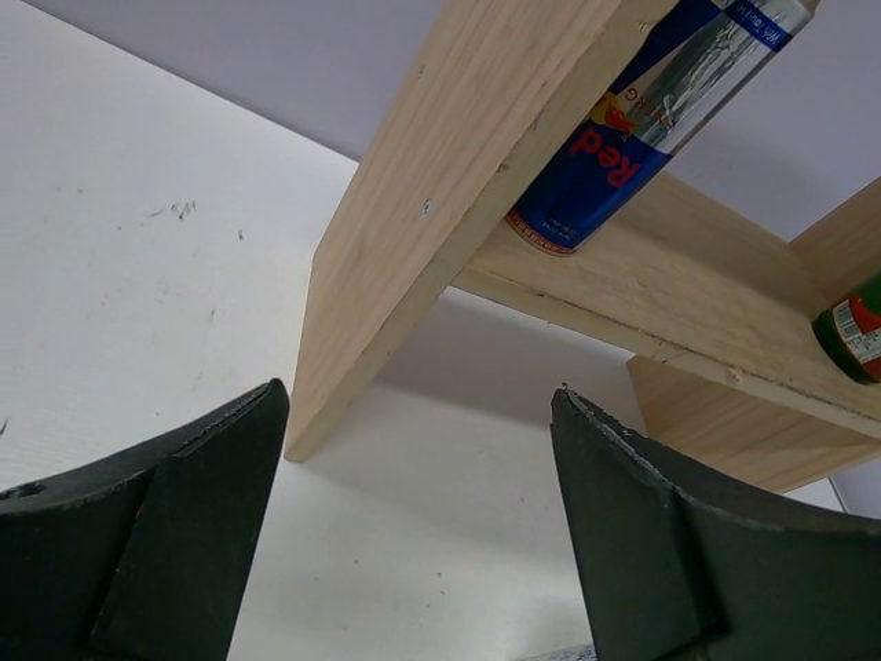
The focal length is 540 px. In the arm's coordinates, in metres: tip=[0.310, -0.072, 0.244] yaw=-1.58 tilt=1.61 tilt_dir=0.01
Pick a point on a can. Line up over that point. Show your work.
Can: pixel (708, 47)
Spot straight below the gripper: (221, 603)
Gap right in the picture ≈ 0.064 m
Gap up in the picture ≈ 0.122 m
Picture right, in the arm's axes = (cos(yaw), sin(yaw)) = (cos(-1.58), sin(-1.58)) = (-0.009, -1.000)
Picture up, in the arm's axes = (-sin(yaw), cos(yaw)) = (1.000, -0.009)
Move = gap right · picture right + gap up · picture up = 0.064 · (-0.009, -1.000) + 0.122 · (1.000, -0.009) = (0.121, -0.065) m
Goal = tip + move = (0.310, -0.072) + (0.121, -0.065) = (0.431, -0.137) m
Length of the move = √(0.121² + (-0.065)²) = 0.137 m
Lined up already (within 0.02 m)? 0.137 ≥ 0.02, so no
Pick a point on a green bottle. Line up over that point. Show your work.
Green bottle: pixel (848, 327)
Spot straight below the gripper: (221, 603)
Gap right in the picture ≈ 0.323 m
Gap up in the picture ≈ 0.169 m
Picture right, in the arm's axes = (cos(yaw), sin(yaw)) = (cos(-1.58), sin(-1.58)) = (-0.009, -1.000)
Picture up, in the arm's axes = (-sin(yaw), cos(yaw)) = (1.000, -0.009)
Move = gap right · picture right + gap up · picture up = 0.323 · (-0.009, -1.000) + 0.169 · (1.000, -0.009) = (0.166, -0.325) m
Goal = tip + move = (0.310, -0.072) + (0.166, -0.325) = (0.476, -0.397) m
Length of the move = √(0.166² + (-0.325)²) = 0.365 m
Lined up already (within 0.02 m)? 0.365 ≥ 0.02, so no
